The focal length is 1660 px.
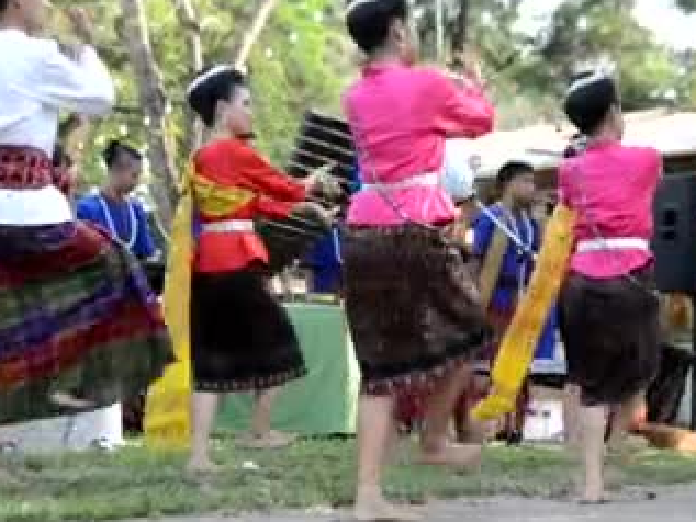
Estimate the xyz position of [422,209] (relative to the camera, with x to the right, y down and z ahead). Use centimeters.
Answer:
(25, -18, 565)

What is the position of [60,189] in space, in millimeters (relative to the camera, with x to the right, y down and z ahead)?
(-1135, -282, 6611)

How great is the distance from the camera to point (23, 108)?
5929 millimetres

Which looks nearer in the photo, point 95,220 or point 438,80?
point 438,80

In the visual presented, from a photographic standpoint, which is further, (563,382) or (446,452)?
(563,382)

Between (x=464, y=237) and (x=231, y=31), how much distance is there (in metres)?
13.7

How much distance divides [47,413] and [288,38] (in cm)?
1968

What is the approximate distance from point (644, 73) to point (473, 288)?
2993 centimetres

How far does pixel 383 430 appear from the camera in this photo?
215 inches

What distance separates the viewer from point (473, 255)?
9.56 m

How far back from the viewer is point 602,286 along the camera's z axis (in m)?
6.60

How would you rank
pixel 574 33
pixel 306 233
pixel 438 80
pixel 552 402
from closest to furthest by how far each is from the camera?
pixel 438 80
pixel 306 233
pixel 552 402
pixel 574 33

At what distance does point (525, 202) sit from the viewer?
9746 mm

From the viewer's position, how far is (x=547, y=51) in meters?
36.9

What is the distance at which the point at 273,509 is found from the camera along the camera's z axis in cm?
572

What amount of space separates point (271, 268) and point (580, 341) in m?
2.31

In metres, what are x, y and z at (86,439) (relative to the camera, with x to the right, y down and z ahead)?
(-1.31, 0.90, 8.41)

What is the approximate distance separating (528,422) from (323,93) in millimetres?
15052

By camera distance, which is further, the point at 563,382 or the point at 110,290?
the point at 563,382

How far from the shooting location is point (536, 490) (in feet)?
21.2

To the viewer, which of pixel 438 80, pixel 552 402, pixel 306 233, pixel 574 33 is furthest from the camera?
pixel 574 33

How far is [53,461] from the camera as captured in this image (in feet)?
23.5

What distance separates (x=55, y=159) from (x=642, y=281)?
2472 millimetres
